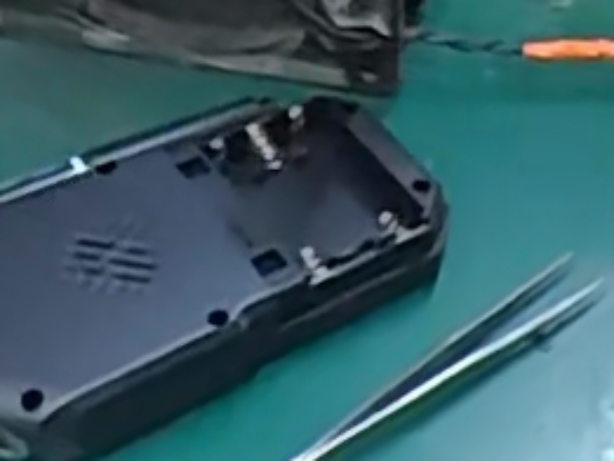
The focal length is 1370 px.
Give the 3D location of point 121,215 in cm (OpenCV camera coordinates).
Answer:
(-3.9, -0.3, 29.3)

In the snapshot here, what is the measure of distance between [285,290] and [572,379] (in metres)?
0.064

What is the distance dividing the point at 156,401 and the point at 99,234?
0.130 ft

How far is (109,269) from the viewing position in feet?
0.932

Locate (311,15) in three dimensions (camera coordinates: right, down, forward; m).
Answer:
(0.001, -0.053, 0.336)

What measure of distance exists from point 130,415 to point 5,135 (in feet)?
0.344

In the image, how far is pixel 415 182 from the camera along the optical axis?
30.3 cm

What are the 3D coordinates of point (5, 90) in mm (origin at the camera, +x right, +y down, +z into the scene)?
(-76, -36, 357)

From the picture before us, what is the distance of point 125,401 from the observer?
10.59 inches

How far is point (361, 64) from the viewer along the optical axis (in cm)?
34.4

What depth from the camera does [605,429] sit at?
0.277 meters

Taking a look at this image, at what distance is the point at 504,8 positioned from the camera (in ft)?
1.222

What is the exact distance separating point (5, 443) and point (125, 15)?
0.138 m

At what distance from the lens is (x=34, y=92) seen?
35.7 centimetres

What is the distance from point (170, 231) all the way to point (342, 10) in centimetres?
8.0

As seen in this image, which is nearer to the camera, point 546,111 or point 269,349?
point 269,349

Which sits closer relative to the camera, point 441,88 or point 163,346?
point 163,346

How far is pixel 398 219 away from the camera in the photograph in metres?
0.300

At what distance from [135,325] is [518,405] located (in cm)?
8.0

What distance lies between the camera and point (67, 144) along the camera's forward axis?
1.134 ft
